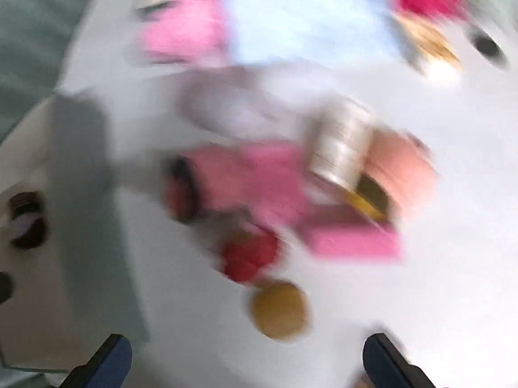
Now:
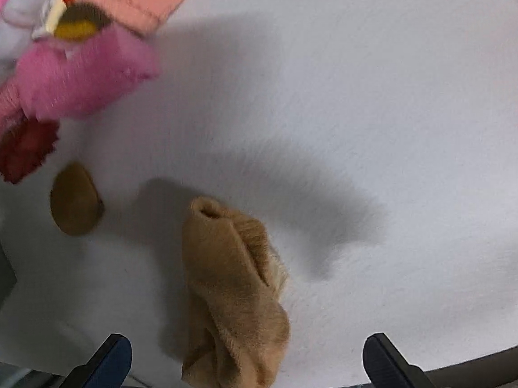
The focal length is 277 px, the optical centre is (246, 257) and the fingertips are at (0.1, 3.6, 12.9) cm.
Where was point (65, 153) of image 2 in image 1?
[285, 274]
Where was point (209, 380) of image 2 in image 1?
out of view
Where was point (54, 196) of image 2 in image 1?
[264, 302]
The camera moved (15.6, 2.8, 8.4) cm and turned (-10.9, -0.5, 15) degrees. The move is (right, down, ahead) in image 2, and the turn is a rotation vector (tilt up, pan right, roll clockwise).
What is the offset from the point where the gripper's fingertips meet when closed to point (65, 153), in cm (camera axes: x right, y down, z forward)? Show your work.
In image 1: (285, 274)
Lens distortion: too large to triangulate
Depth by eye ≈ 16.4 cm
Right of the camera ≈ -13.6 cm
Down from the camera ≈ -7.8 cm
Offset = (right, down, depth) - fingertips = (-13.6, -7.8, 16.4) - (0.1, 3.6, 12.9) = (-13.7, -11.4, 3.5) cm
Between the fingers? no
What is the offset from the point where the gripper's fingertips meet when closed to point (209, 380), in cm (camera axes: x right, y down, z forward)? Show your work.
In image 1: out of view, so can't triangulate
Depth by eye ≈ 14.7 cm
Right of the camera ≈ -2.1 cm
Down from the camera ≈ 7.1 cm
Offset = (right, down, depth) - fingertips = (-2.1, 7.1, 14.7) - (0.1, 3.6, 12.9) = (-2.2, 3.5, 1.8) cm
Between the fingers? no
